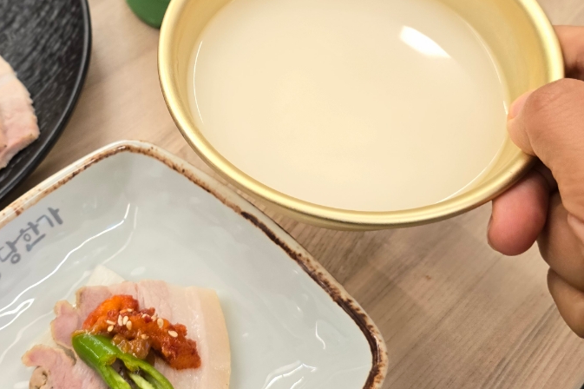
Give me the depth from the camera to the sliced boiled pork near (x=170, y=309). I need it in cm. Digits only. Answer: 32.5
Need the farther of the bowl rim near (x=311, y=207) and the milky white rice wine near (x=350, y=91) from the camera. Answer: milky white rice wine
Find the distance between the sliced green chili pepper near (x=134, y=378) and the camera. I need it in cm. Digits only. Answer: 31.0
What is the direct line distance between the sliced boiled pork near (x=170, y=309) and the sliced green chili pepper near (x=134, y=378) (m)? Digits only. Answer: 0.027
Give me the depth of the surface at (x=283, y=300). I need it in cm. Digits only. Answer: 32.4
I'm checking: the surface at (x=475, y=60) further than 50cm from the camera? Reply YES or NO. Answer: NO
